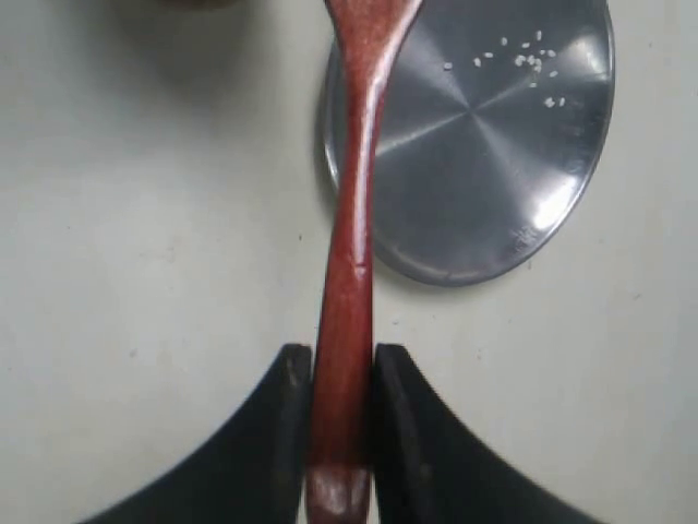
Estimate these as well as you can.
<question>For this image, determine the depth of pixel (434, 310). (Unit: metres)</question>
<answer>0.338 metres</answer>
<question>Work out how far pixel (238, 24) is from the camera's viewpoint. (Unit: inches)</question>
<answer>9.1 inches</answer>
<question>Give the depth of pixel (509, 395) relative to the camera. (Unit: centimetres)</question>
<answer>40.1 centimetres</answer>
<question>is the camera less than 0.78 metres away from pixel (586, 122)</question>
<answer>yes</answer>
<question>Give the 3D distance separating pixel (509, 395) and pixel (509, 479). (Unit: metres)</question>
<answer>0.356 metres</answer>
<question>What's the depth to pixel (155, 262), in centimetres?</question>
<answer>24.1 centimetres</answer>
